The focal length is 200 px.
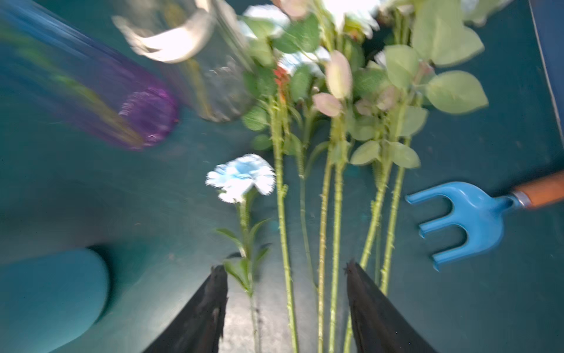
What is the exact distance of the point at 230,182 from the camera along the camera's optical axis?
222 millimetres

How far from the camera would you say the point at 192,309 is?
0.242ft

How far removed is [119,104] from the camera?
0.737ft

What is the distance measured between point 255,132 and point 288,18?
0.138 metres

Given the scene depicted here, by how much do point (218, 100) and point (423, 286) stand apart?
30.8 cm

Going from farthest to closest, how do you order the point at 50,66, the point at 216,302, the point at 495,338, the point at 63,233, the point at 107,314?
1. the point at 63,233
2. the point at 107,314
3. the point at 495,338
4. the point at 50,66
5. the point at 216,302

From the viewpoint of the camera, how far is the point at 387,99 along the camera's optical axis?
212mm

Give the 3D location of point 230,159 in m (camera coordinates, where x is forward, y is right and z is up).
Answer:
(0.280, -0.072, 0.011)

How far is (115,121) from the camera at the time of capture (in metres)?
0.234

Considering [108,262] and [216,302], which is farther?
[108,262]

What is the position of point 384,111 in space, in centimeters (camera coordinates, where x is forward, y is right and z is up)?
(22.6, 11.7, 5.9)

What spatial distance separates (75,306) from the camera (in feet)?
0.719

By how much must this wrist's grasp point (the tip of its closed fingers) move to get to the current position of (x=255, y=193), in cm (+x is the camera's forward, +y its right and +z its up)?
(15.4, -3.4, 2.1)

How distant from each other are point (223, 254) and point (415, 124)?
266mm

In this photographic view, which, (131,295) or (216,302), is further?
(131,295)

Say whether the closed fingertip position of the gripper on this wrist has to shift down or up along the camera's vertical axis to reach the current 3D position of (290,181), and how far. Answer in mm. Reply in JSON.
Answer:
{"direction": "up", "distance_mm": 34}

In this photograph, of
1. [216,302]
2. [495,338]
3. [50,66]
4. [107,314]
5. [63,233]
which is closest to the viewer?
[216,302]

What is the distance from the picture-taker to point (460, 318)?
21.3 centimetres

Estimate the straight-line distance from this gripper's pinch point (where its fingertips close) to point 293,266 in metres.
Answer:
0.160

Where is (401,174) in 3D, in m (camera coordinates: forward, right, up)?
(0.243, 0.148, -0.008)

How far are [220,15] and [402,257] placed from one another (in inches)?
11.91

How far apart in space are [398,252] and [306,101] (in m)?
0.202

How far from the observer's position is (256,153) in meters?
0.277

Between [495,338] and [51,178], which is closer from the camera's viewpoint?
[495,338]

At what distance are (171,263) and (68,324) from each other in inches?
4.12

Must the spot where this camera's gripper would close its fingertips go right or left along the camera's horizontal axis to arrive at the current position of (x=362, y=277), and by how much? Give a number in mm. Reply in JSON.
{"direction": "right", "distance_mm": 35}

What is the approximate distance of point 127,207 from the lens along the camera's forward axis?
283 mm
